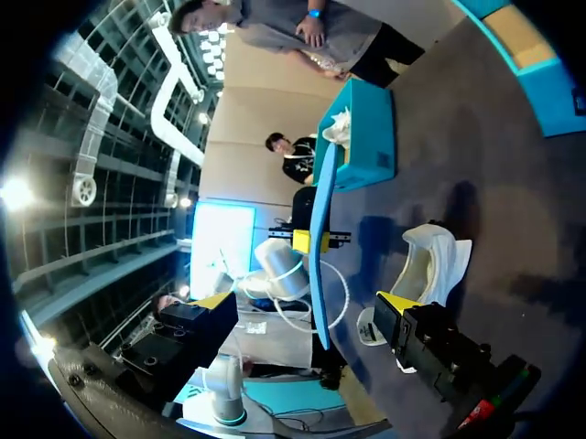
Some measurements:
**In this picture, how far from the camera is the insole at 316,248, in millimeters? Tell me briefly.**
Looking through the camera, the insole at 316,248 is about 199 millimeters away.

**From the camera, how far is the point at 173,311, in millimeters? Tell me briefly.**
The point at 173,311 sits 67 millimeters from the camera.

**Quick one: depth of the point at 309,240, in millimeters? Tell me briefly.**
From where the picture was taken, the point at 309,240 is about 222 millimeters away.

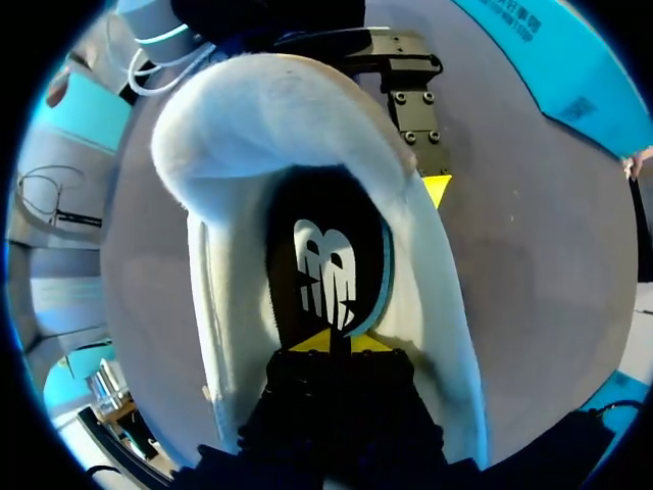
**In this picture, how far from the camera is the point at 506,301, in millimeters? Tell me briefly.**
Looking through the camera, the point at 506,301 is about 121 millimeters away.

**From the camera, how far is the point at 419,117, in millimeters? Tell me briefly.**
The point at 419,117 sits 79 millimeters from the camera.

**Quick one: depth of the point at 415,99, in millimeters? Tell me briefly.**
From where the picture was taken, the point at 415,99 is about 77 millimeters away.

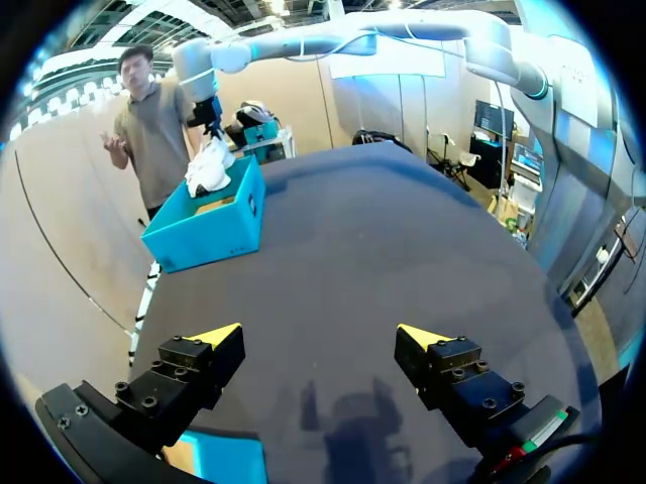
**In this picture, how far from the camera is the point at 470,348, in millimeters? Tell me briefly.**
Looking through the camera, the point at 470,348 is about 65 millimeters away.

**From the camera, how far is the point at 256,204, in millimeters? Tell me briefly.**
The point at 256,204 sits 577 millimeters from the camera.

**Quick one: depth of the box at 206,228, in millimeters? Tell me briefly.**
From where the picture was taken, the box at 206,228 is about 430 millimeters away.

